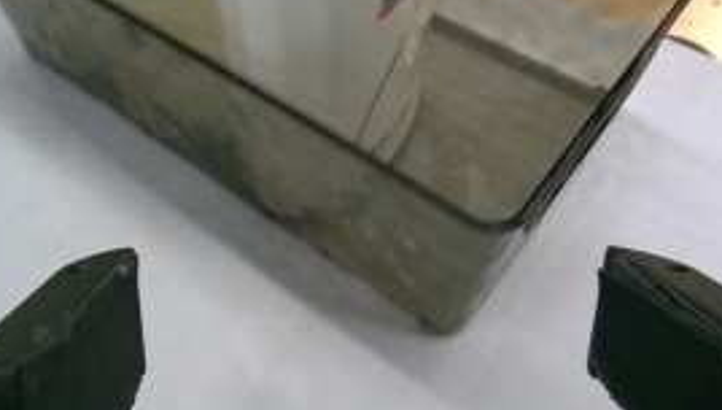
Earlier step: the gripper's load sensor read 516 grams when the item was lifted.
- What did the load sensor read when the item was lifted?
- The load sensor read 516 grams.
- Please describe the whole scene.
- A see-through, smoky grey container sits on a white surface, with a pale object standing inside it. Two dark gripper fingers reach in from the lower left and lower right. A bit of something light brown shows at the top right.
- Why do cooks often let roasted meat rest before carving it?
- Resting helps the meat hold on to its juices when it is cut.
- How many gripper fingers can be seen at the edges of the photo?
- Two gripper fingers can be seen.
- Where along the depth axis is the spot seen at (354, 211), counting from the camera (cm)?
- Approx. 18.7 centimetres.
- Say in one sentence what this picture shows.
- It shows a tinted see-through bin with a whitish item inside, on a white surface between two black gripper fingers.
